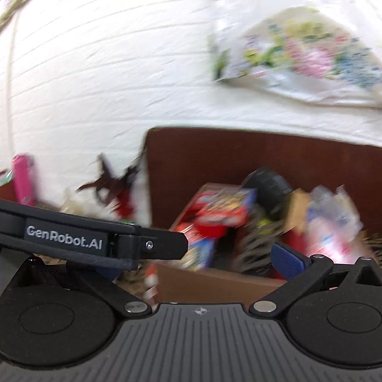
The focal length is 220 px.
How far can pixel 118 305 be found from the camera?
0.058 metres

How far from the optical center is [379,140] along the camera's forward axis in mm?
360

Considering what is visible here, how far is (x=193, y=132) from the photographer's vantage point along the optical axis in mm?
456

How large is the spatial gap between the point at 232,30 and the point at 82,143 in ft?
1.551

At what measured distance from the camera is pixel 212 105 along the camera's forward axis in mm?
443

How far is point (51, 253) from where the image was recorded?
0.216 ft

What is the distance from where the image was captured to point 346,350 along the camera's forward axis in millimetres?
31

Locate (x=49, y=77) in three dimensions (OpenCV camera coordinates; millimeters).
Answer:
(-447, -355, 518)

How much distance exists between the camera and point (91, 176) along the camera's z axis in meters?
0.584

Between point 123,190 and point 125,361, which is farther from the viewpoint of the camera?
point 123,190

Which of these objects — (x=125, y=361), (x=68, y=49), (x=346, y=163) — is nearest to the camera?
(x=125, y=361)

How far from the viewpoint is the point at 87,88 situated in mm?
500

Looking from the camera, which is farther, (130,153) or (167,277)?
(130,153)

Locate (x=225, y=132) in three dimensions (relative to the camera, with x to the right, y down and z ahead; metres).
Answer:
(0.070, -0.120, 0.437)

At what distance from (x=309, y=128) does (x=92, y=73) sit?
0.547 metres

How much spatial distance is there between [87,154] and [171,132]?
0.268m

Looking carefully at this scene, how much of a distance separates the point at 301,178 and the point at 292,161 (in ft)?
0.136

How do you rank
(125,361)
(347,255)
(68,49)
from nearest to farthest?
(125,361)
(347,255)
(68,49)

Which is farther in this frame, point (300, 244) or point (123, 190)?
point (123, 190)

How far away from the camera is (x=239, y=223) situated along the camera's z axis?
284mm

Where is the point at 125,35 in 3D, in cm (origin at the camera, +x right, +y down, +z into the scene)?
(-16.6, -38.2, 42.8)

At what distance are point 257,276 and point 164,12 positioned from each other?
55.4 centimetres

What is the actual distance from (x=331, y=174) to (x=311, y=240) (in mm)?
239
